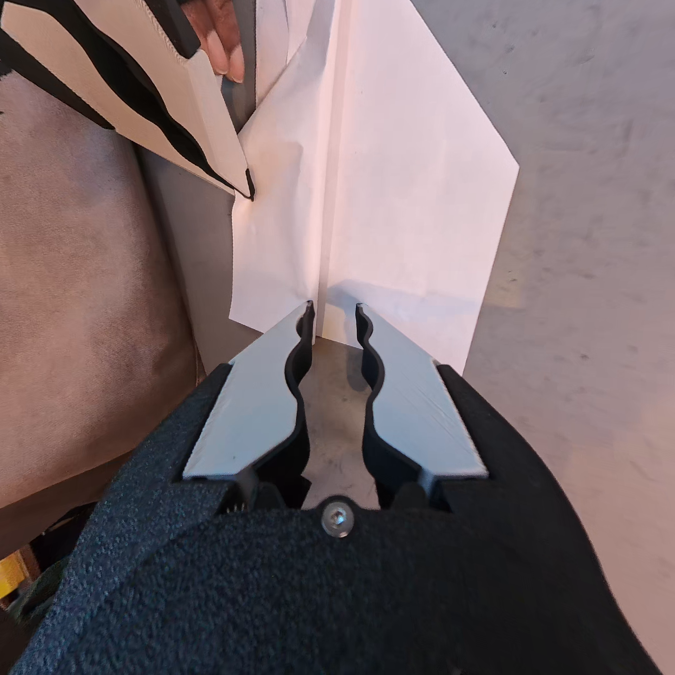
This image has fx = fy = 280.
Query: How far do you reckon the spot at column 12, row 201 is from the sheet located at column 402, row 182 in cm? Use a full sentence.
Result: Taking depth into account, the spot at column 12, row 201 and the sheet located at column 402, row 182 are 23.2cm apart.
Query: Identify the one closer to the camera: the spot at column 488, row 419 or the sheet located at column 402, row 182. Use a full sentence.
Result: For the spot at column 488, row 419 versus the sheet located at column 402, row 182, closer to the camera is the spot at column 488, row 419.
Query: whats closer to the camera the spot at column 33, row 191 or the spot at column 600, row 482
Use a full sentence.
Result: Measured from the camera, the closer of the spot at column 33, row 191 and the spot at column 600, row 482 is the spot at column 600, row 482.
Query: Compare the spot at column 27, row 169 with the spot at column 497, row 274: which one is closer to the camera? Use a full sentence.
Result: Of the spot at column 27, row 169 and the spot at column 497, row 274, nearest the camera position is the spot at column 497, row 274.
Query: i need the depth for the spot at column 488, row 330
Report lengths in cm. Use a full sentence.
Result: The spot at column 488, row 330 is at a depth of 12.6cm.
